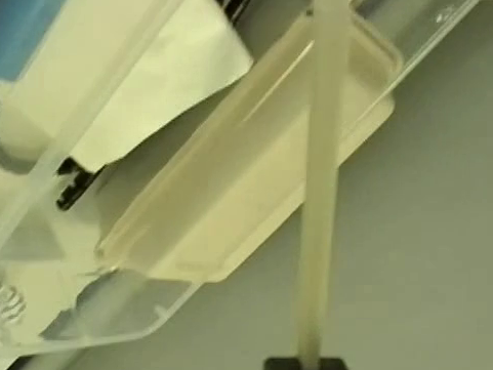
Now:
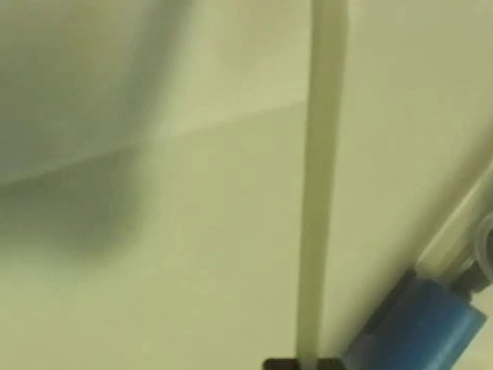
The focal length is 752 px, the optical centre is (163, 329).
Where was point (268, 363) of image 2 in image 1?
on the gripper
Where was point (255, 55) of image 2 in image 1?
out of view
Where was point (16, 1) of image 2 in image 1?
out of view
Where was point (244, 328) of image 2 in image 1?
out of view
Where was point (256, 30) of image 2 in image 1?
out of view
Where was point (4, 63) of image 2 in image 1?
out of view
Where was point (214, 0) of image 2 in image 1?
out of view
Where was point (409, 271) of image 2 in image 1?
out of view
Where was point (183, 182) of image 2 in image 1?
out of view
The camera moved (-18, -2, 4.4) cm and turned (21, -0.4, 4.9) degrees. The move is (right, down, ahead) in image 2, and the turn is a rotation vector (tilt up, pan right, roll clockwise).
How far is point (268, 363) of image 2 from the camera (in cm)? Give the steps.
Match in image 1: it moves with the camera, so can't triangulate
Depth by eye ≈ 16.9 cm
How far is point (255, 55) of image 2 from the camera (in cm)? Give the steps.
Match in image 1: out of view, so can't triangulate
Depth by eye ≈ 19.7 cm
